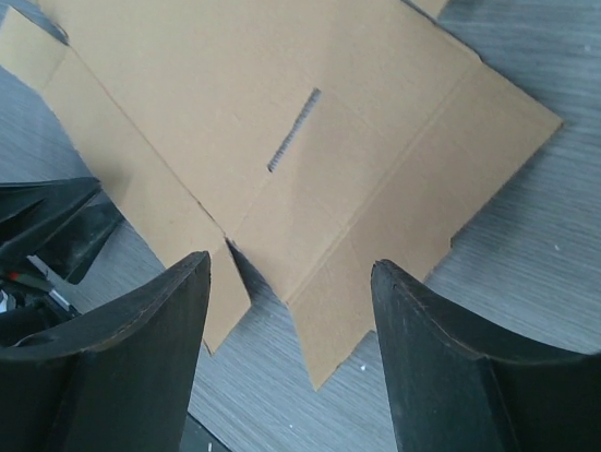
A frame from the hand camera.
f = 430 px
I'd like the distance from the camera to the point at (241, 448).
12.7 in.
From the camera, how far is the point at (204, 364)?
13.1 in.
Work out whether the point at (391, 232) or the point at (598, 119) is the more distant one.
The point at (391, 232).
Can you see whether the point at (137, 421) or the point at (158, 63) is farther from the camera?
The point at (158, 63).
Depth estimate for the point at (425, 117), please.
8.2 in.
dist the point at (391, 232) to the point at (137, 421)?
6.6 in.
